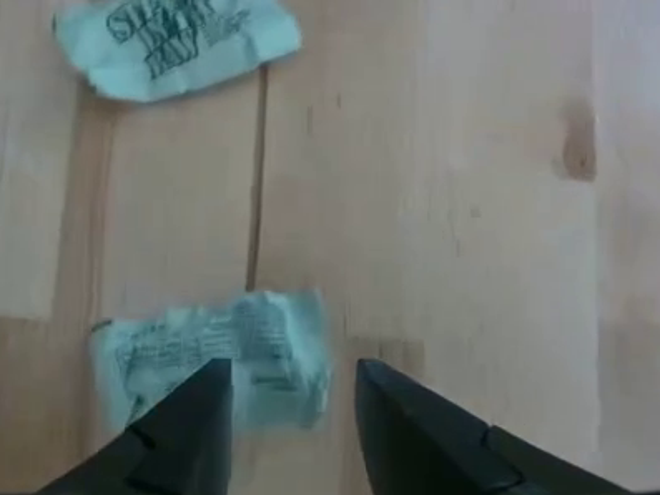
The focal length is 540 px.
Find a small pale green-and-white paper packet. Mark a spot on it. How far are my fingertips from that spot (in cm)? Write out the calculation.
Where the fingertips would meet: at (306, 388), depth ≈ 10.9 cm
Small pale green-and-white paper packet: at (155, 49), depth ≈ 12.7 cm
Ahead = object depth − fingertip depth = 12.7 − 10.9 = 1.8 cm
Right of the fingertips ≈ -3.4 cm
Down from the fingertips ≈ -7.7 cm
Straight-line distance = √(ahead² + right² + down²) = √(1.8² + (-3.4)² + (-7.7)²) = 8.6 cm
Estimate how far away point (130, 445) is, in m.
0.069
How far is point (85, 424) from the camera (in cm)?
11.9
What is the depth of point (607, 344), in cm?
13.1
